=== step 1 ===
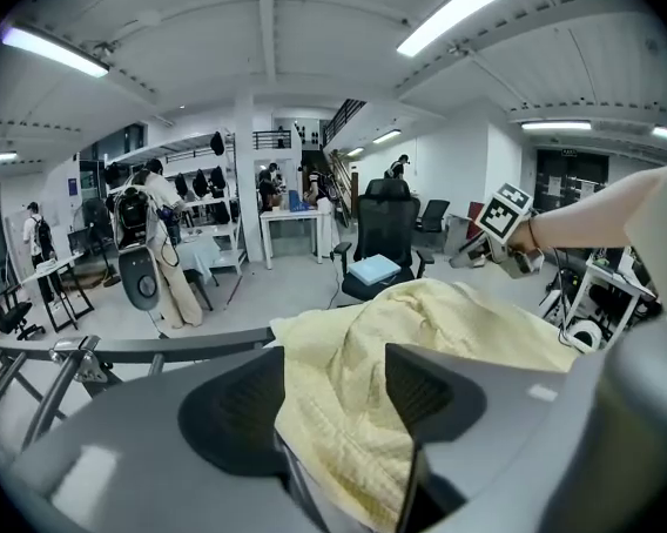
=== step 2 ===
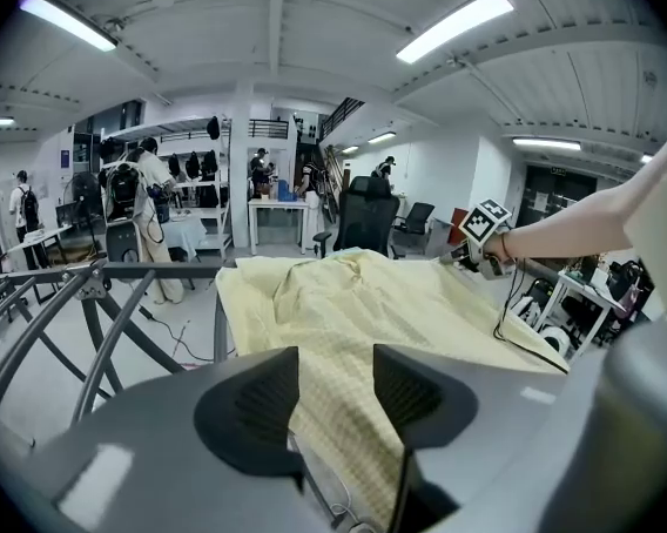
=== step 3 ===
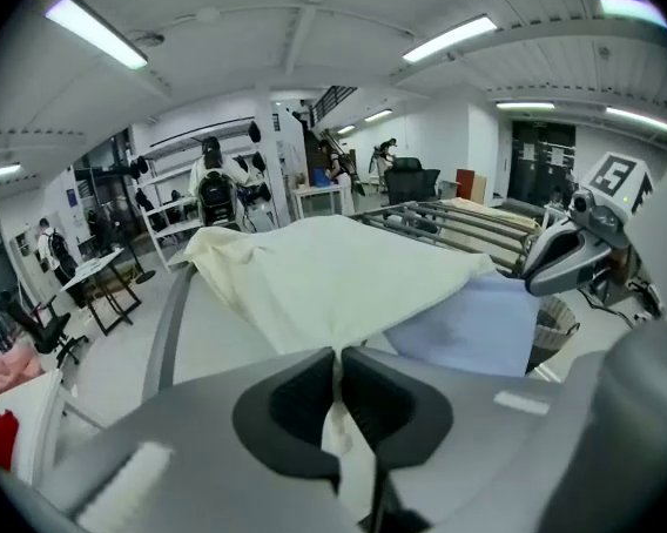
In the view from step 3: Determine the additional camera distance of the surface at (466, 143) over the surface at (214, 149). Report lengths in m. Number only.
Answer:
1.47
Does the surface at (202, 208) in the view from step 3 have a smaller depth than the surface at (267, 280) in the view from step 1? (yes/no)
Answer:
Yes
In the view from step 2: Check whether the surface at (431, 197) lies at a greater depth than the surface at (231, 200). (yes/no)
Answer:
Yes
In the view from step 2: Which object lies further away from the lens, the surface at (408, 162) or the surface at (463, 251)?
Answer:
surface at (408, 162)
